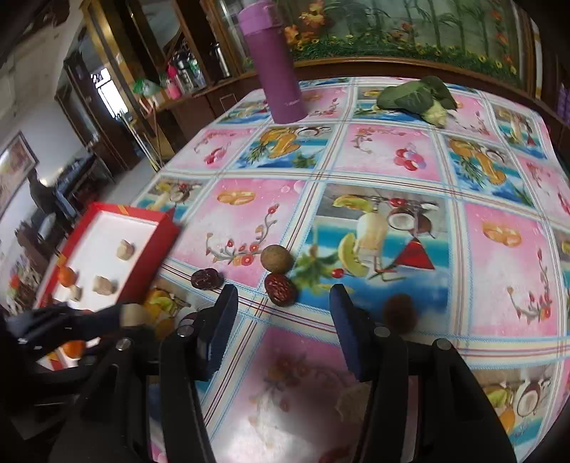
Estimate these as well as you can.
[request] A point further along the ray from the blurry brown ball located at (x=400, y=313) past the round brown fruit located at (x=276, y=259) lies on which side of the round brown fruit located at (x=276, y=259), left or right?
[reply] left
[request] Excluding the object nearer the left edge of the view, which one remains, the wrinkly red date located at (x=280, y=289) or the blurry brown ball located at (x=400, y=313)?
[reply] the blurry brown ball
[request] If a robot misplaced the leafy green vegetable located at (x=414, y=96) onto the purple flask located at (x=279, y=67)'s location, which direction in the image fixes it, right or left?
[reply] right
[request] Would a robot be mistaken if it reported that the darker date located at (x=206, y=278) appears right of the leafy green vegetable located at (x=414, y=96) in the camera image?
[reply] yes
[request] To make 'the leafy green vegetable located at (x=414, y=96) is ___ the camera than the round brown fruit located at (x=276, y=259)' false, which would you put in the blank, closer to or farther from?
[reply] closer to
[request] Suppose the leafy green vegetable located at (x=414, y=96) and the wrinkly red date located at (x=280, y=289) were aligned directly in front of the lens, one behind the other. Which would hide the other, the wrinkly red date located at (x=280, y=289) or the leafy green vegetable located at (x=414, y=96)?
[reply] the wrinkly red date
